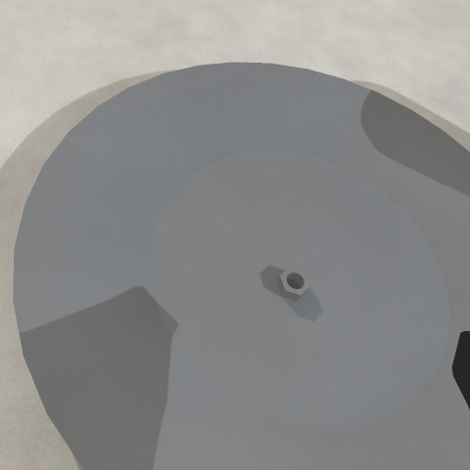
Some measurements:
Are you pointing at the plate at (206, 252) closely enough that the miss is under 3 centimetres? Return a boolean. true
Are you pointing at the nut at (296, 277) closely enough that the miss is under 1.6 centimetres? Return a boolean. false
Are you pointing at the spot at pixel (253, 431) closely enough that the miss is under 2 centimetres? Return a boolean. false
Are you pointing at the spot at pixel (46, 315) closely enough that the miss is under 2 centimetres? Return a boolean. false
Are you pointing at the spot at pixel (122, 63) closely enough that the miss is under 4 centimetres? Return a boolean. false
